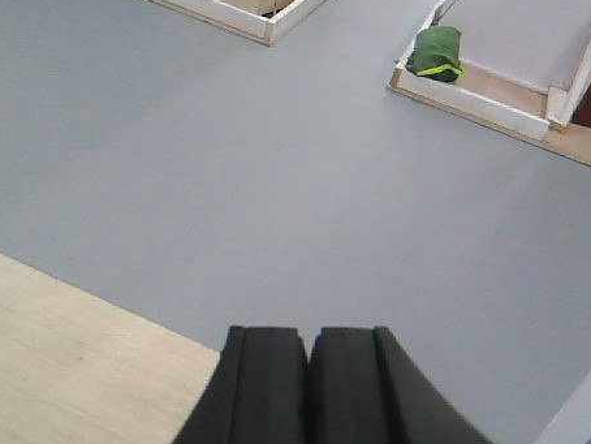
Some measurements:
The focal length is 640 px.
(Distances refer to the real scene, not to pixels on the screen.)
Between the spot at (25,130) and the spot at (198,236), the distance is 592 millimeters.
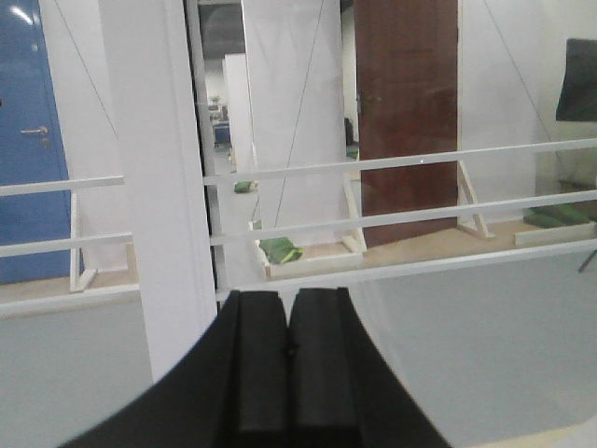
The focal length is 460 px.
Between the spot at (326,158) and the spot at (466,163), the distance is 162 millimeters.
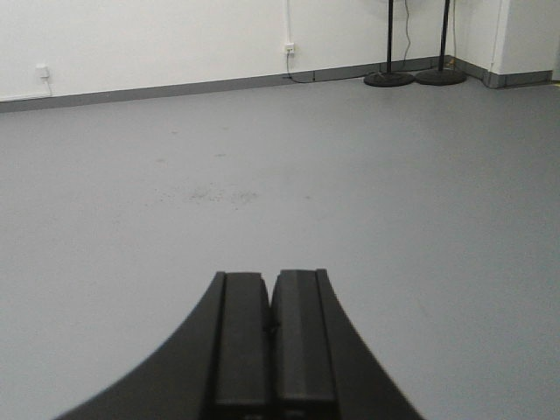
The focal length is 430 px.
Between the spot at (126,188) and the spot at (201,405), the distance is 2226 millimeters.
